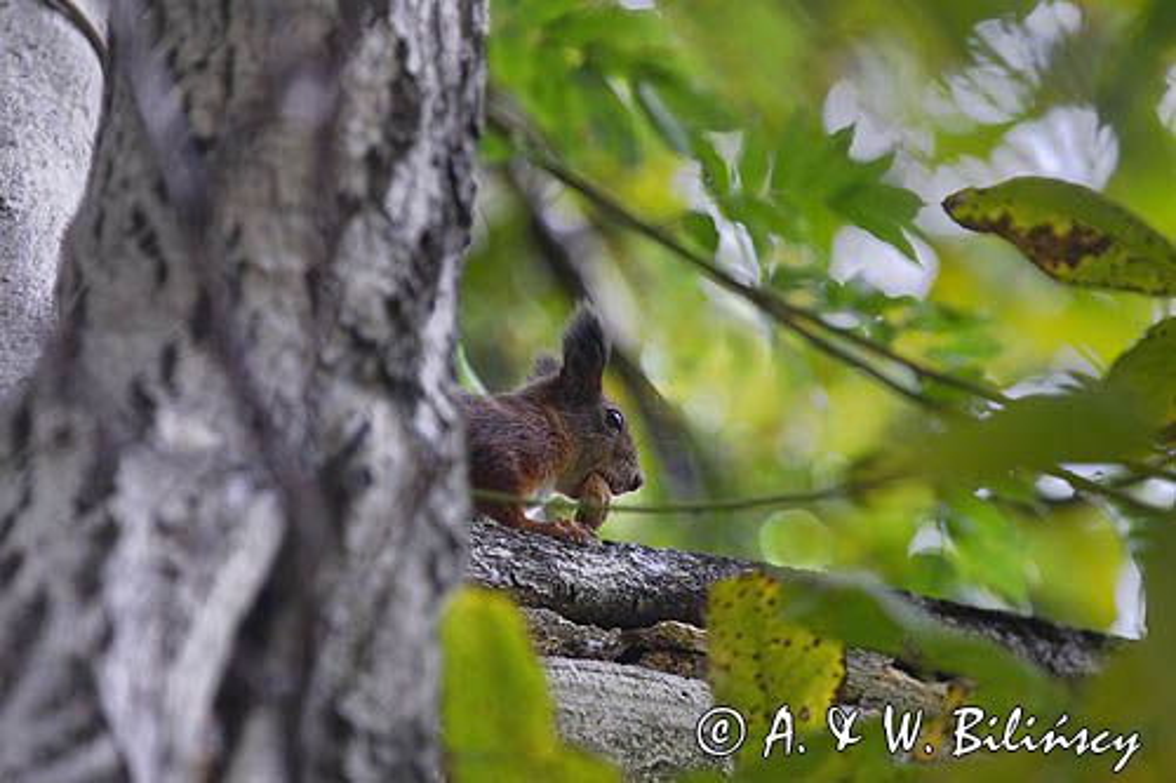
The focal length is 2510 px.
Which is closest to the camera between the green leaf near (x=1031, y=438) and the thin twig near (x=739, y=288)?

The green leaf is nearer the lens.

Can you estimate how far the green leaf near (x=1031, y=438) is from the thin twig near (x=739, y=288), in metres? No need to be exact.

Roughly 0.73 m.

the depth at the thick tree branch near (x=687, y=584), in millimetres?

Depth: 1457 mm.

